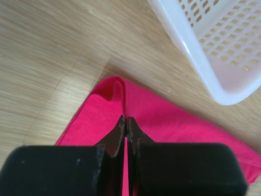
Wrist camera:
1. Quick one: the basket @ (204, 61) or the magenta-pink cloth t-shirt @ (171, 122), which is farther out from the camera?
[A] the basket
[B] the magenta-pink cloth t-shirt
[B] the magenta-pink cloth t-shirt
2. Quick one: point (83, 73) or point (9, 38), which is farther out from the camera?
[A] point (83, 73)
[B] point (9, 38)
[A] point (83, 73)
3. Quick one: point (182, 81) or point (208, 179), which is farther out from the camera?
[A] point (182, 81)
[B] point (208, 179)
[A] point (182, 81)
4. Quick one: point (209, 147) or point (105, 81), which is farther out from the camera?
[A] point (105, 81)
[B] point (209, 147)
[A] point (105, 81)
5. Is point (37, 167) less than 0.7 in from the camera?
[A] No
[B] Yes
[A] No
